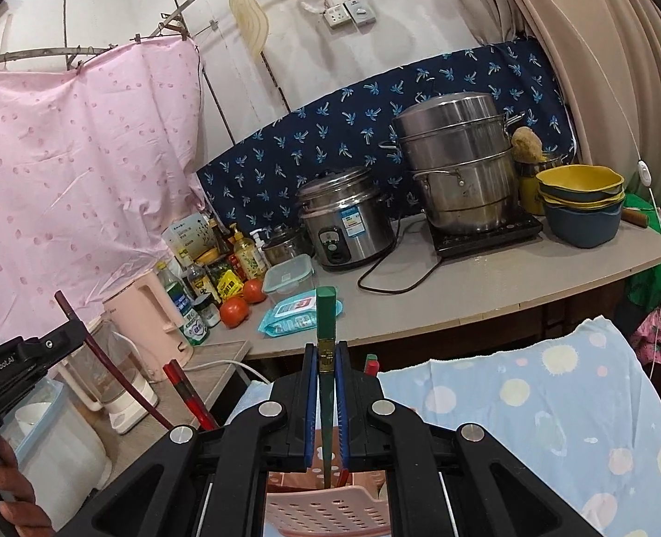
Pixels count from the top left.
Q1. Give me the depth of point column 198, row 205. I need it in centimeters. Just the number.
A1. 113.6

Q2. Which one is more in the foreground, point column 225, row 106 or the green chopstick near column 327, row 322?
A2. green chopstick near column 327, row 322

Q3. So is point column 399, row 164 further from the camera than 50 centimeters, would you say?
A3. Yes.

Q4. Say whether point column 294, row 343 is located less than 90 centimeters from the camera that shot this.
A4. Yes.

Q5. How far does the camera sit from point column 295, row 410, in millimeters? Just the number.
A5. 74

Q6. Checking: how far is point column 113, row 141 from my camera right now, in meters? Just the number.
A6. 0.721

